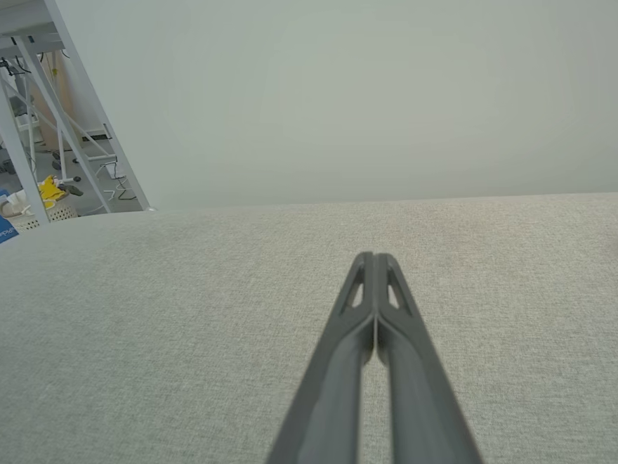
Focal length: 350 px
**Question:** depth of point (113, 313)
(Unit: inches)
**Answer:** 13.7

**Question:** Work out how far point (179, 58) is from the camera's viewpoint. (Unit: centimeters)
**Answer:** 68.8

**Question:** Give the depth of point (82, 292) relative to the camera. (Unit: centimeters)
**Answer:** 39.3

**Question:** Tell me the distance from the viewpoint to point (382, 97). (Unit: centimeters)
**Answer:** 59.6

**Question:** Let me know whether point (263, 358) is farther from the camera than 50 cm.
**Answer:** no

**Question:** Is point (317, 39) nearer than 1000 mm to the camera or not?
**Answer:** yes

